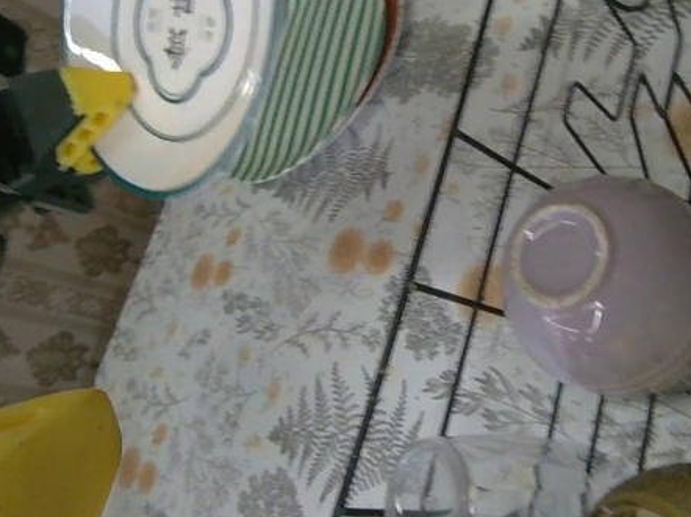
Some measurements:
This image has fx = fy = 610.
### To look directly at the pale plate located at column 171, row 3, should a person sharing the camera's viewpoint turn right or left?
left

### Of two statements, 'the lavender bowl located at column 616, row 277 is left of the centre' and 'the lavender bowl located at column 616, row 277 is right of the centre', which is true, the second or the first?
the second

